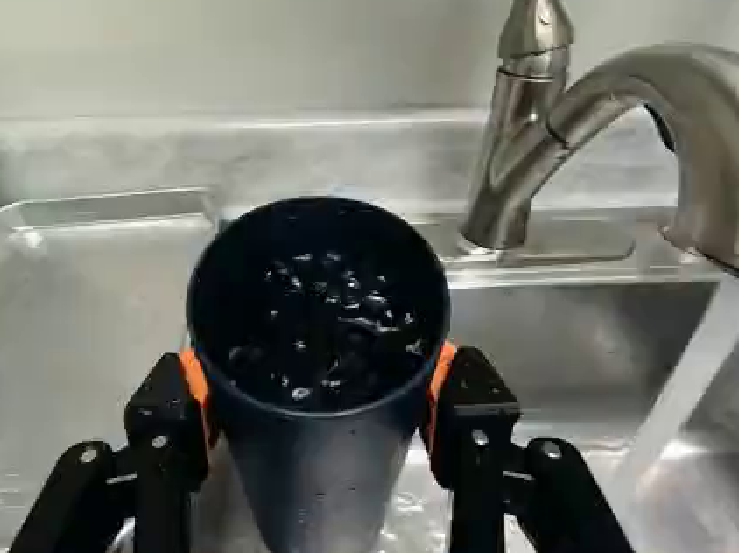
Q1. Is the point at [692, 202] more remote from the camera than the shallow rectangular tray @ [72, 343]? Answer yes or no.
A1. no

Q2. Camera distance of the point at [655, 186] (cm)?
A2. I'd estimate 47.7 centimeters.

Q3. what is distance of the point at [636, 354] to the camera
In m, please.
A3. The depth is 0.442 meters.

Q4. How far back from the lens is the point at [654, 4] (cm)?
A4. Close to 38.4 centimeters.

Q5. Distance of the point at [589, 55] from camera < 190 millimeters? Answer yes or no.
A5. no

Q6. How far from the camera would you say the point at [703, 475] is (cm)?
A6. That's 47.7 centimeters.

